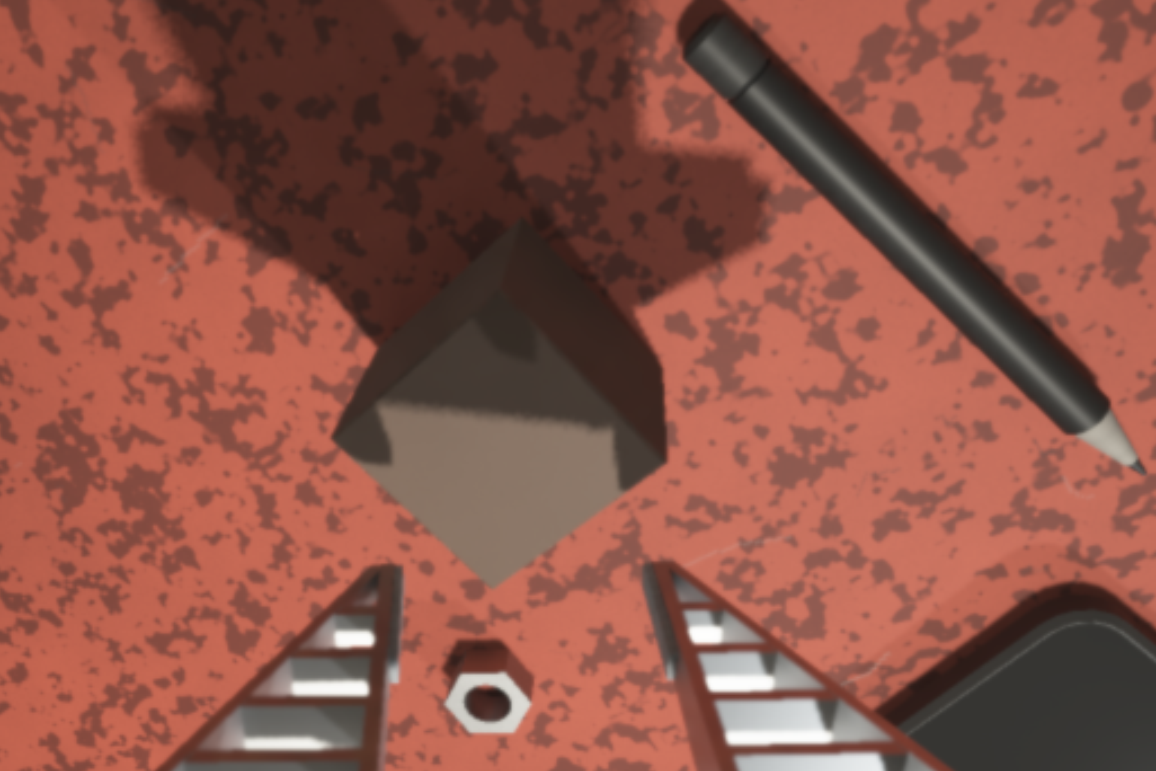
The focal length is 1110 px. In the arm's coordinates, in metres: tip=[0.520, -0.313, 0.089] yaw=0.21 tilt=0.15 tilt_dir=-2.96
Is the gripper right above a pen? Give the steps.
Pen: at (902, 233)
Going straight down, the gripper lands at: (533, 506)
Gap right in the picture ≈ 0.055 m
Gap up in the picture ≈ 0.037 m
Picture right, in the arm's axes = (cos(yaw), sin(yaw)) = (cos(0.21), sin(0.21)) = (0.978, 0.208)
Picture up, in the arm's axes = (-sin(yaw), cos(yaw)) = (-0.208, 0.978)
Move = gap right * picture right + gap up * picture up = 0.055 * (0.978, 0.208) + 0.037 * (-0.208, 0.978) = (0.046, 0.048) m
Goal = tip + move = (0.520, -0.313) + (0.046, 0.048) = (0.566, -0.265) m
Distance to move = sqrt(0.046^2 + 0.048^2) = 0.066 m
Lined up (within 0.02 m)? 0.066 >= 0.02, so no
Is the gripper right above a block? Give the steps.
Block: at (508, 409)
Going straight down, the gripper lands at: (533, 506)
Gap right in the picture ≈ -0.004 m
Gap up in the picture ≈ 0.017 m
Picture right, in the arm's axes = (cos(yaw), sin(yaw)) = (cos(0.21), sin(0.21)) = (0.978, 0.208)
Picture up, in the arm's axes = (-sin(yaw), cos(yaw)) = (-0.208, 0.978)
Move = gap right * picture right + gap up * picture up = -0.004 * (0.978, 0.208) + 0.017 * (-0.208, 0.978) = (-0.007, 0.016) m
Goal = tip + move = (0.520, -0.313) + (-0.007, 0.016) = (0.513, -0.297) m
Distance to move = sqrt((-0.007)^2 + 0.016^2) = 0.017 m
Lined up (within 0.02 m)? 0.017 < 0.02, so yes
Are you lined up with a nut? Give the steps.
Nut: at (490, 706)
Going straight down, the gripper lands at: (533, 506)
Gap right in the picture ≈ -0.011 m
Gap up in the picture ≈ -0.071 m
Picture right, in the arm's axes = (cos(yaw), sin(yaw)) = (cos(0.21), sin(0.21)) = (0.978, 0.208)
Picture up, in the arm's axes = (-sin(yaw), cos(yaw)) = (-0.208, 0.978)
Move = gap right * picture right + gap up * picture up = -0.011 * (0.978, 0.208) + (-0.071) * (-0.208, 0.978) = (0.004, -0.072) m
Goal = tip + move = (0.520, -0.313) + (0.004, -0.072) = (0.524, -0.385) m
Distance to move = sqrt(0.004^2 + (-0.072)^2) = 0.072 m
Lined up (within 0.02 m)? 0.072 >= 0.02, so no
